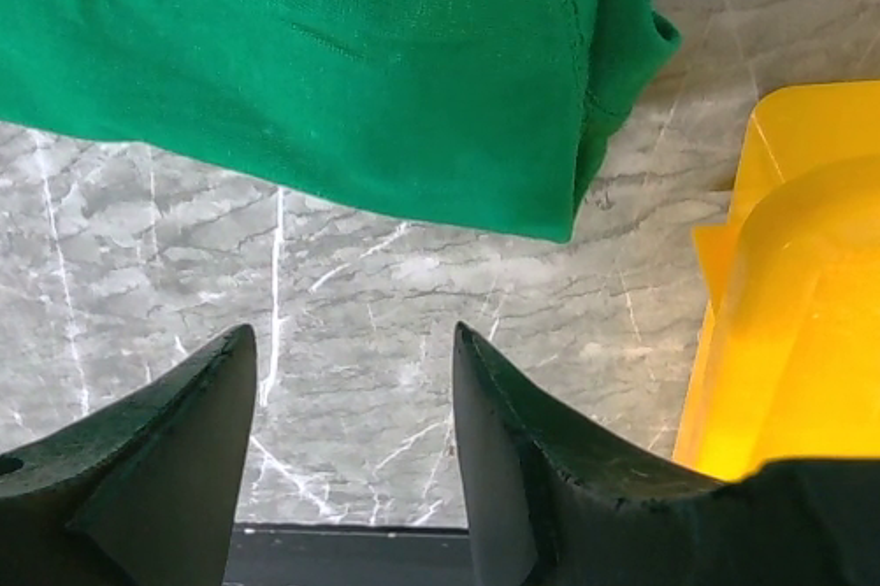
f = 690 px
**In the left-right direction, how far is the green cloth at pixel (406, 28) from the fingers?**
11mm right.

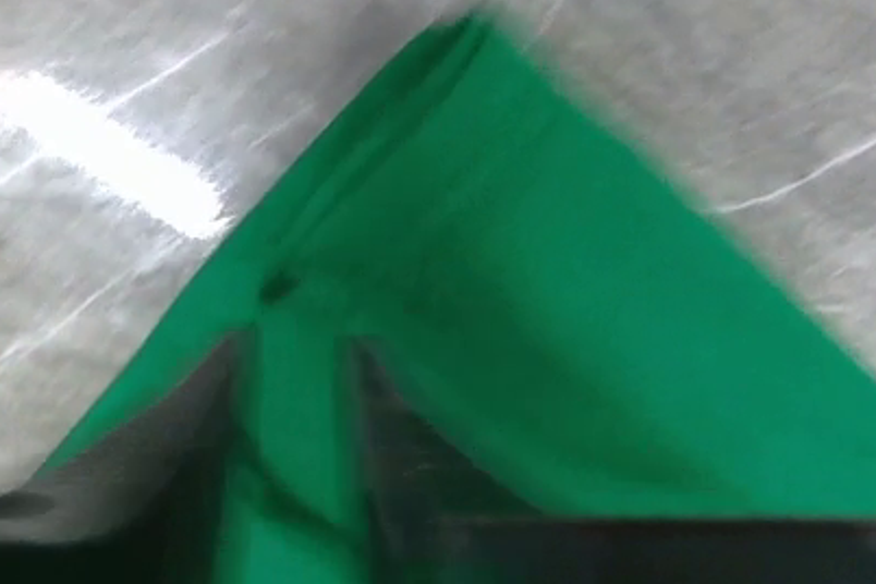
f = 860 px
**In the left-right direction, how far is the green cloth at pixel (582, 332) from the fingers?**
68mm right.

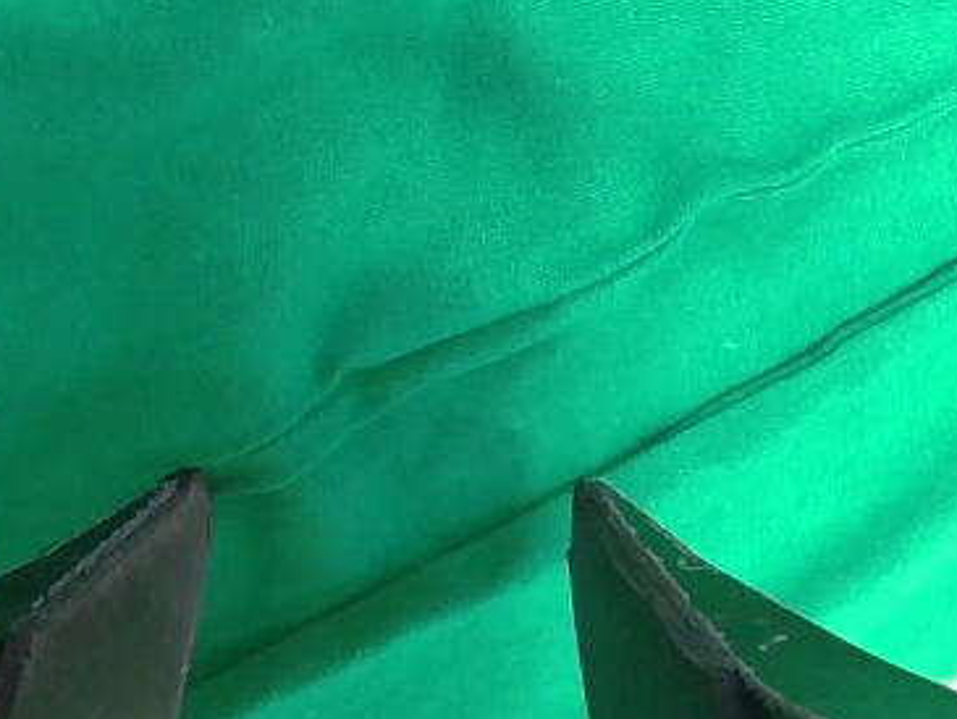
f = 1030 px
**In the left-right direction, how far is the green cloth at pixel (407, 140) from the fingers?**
3mm right.

